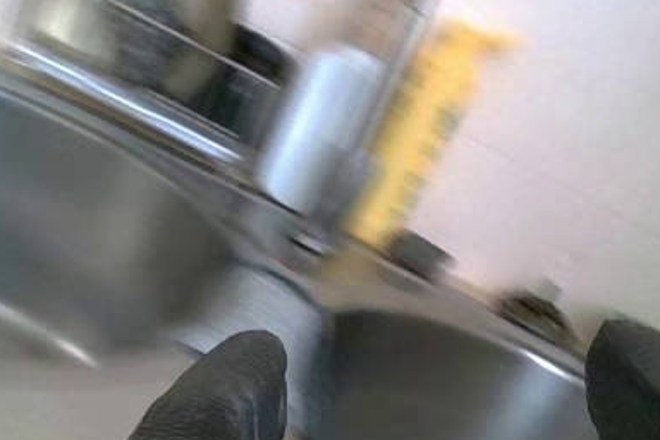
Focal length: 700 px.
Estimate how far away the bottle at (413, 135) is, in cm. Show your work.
Real size ≈ 18.4 cm
Edges: (354, 234), (478, 29)
Size in the image = √((478 - 354)² + (234 - 29)²) = 240 px
Depth = focal length × real size / size in the image = 700 × 18.4 / 240 = 53.7 cm
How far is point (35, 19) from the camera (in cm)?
52.1
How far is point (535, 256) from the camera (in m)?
0.615
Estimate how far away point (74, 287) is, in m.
0.501
